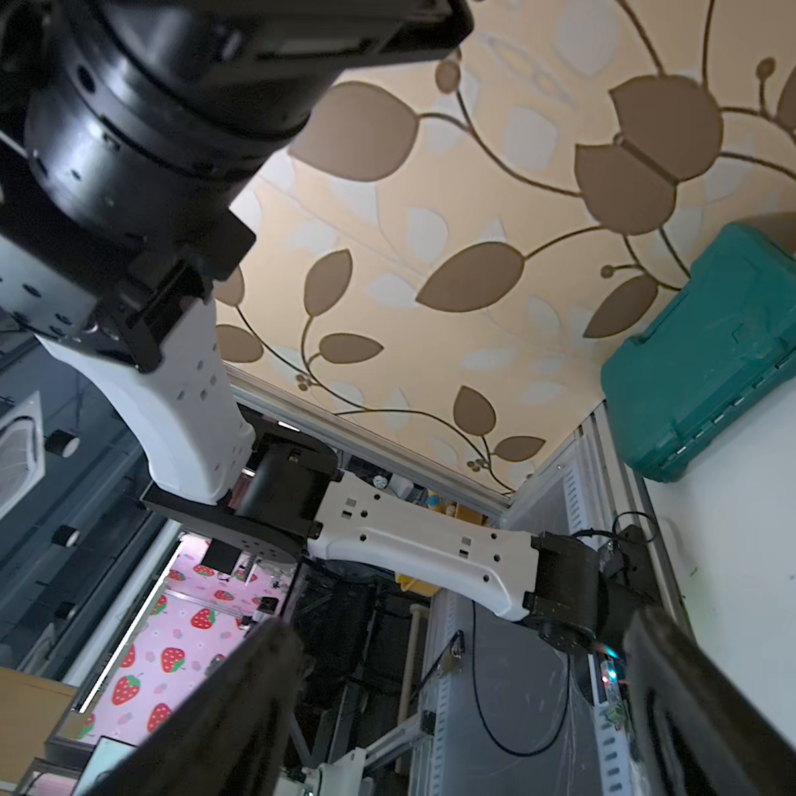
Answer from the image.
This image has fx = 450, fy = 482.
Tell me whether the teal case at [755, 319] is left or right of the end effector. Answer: Right, I think.
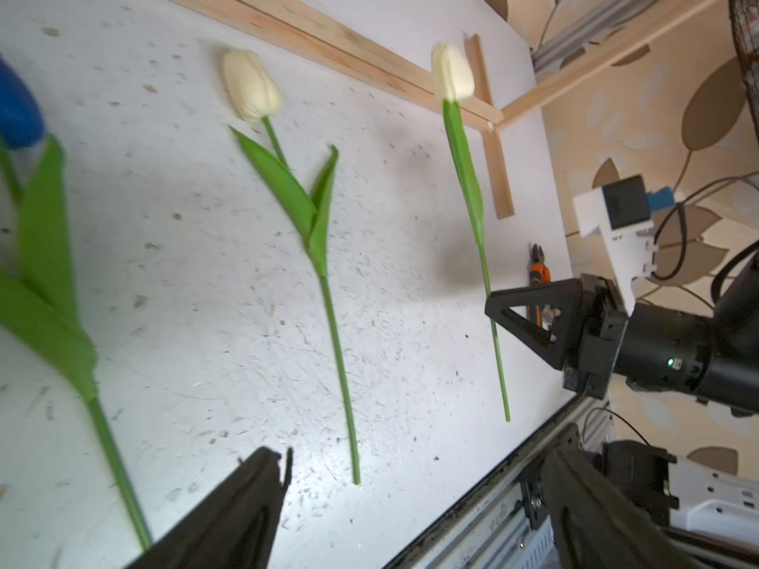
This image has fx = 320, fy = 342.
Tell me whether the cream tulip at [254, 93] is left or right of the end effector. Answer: Left, I think.
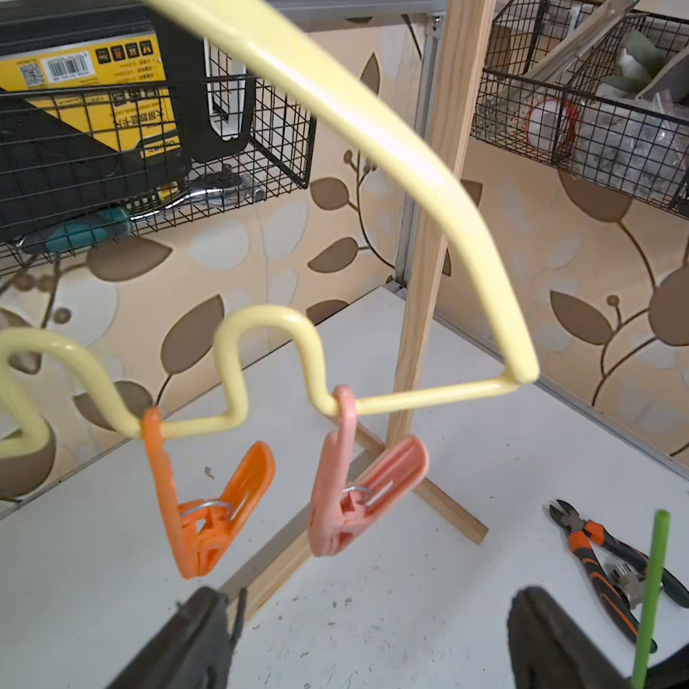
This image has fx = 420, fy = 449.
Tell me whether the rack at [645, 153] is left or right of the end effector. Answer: Right, I think.
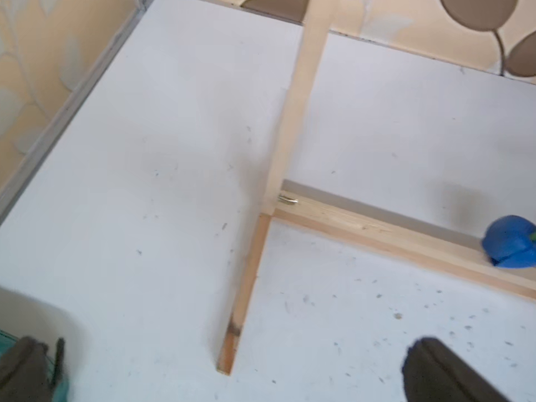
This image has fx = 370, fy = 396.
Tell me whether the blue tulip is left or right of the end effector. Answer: Right, I think.
